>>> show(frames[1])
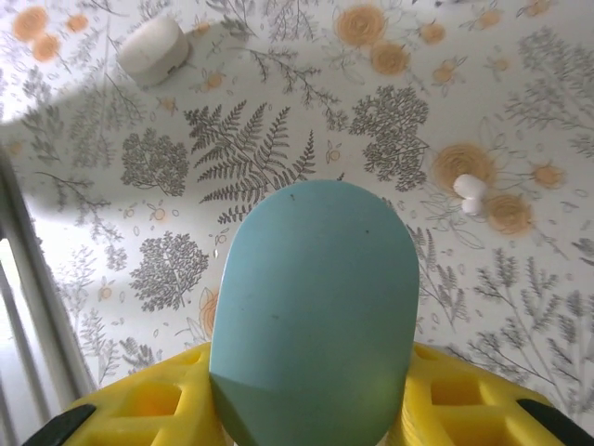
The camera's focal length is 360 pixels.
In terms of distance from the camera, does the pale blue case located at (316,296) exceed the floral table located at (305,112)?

no

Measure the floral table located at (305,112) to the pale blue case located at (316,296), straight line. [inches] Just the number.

9.4

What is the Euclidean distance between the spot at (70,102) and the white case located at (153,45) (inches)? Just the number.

4.1

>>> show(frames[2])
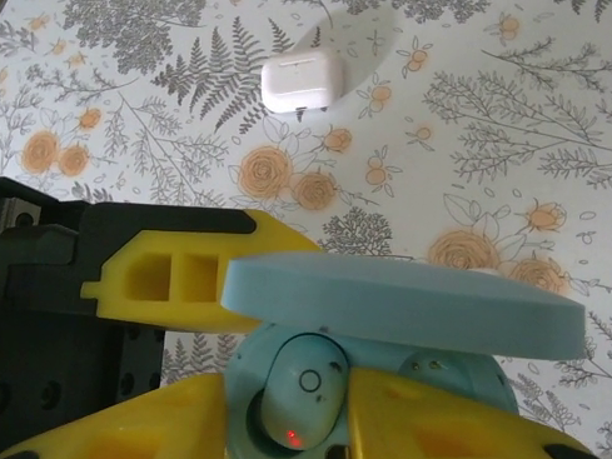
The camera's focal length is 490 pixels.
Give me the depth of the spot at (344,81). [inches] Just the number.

13.8

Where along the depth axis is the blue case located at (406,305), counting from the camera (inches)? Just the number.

2.6

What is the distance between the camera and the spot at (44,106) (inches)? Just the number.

16.9

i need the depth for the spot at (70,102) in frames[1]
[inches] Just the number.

13.0

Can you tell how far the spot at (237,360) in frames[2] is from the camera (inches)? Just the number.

3.9

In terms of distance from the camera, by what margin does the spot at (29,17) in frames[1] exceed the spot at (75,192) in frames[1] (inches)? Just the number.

2.4

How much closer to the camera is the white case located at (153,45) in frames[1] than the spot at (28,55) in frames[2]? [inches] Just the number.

6.1

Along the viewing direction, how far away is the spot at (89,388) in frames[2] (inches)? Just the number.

5.2

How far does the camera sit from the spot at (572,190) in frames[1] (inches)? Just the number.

9.4

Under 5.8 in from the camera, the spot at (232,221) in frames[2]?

yes

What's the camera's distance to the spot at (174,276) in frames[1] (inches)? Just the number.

10.7

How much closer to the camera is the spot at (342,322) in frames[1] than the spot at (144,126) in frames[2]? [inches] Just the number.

12.8

